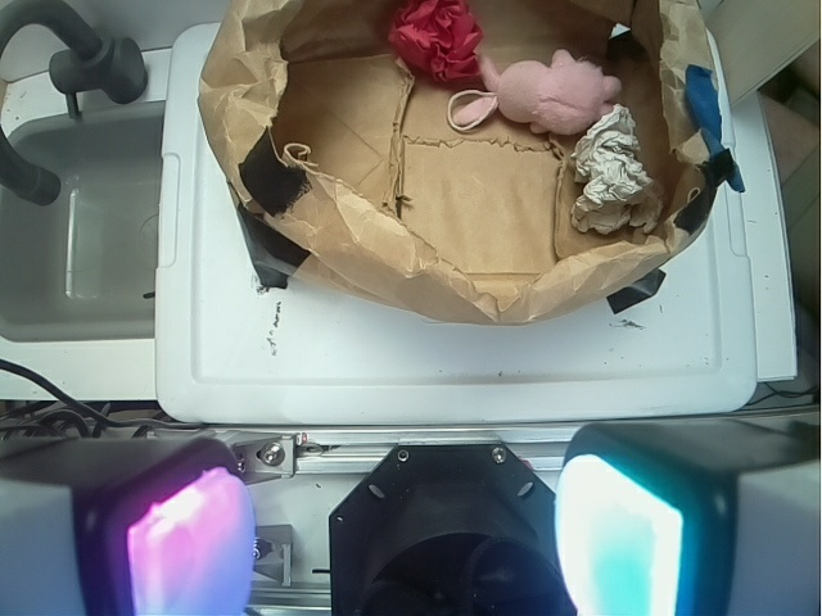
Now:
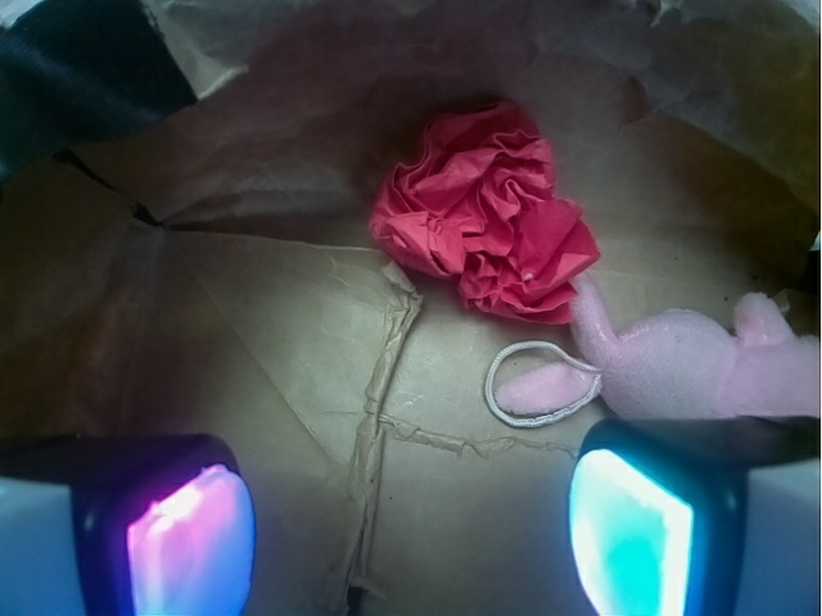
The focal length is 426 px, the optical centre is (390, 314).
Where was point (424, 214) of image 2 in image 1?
[412, 25]
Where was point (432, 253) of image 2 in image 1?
[416, 40]
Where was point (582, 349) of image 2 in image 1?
[487, 86]
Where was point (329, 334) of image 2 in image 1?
[372, 101]
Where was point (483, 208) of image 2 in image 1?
[436, 26]
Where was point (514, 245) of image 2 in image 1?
[451, 43]
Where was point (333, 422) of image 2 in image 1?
[379, 139]
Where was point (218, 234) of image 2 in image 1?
[311, 63]
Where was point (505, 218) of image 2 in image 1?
[445, 27]
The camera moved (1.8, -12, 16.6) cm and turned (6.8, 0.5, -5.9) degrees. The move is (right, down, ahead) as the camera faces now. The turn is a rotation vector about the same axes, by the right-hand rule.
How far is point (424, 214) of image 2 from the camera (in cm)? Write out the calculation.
Match in image 1: (412, 25)
Lens distortion: too large to triangulate
Estimated depth ≈ 10.4 cm
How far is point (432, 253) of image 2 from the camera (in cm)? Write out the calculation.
Match in image 1: (416, 40)
Lens distortion: too large to triangulate
Estimated depth ≈ 10.5 cm
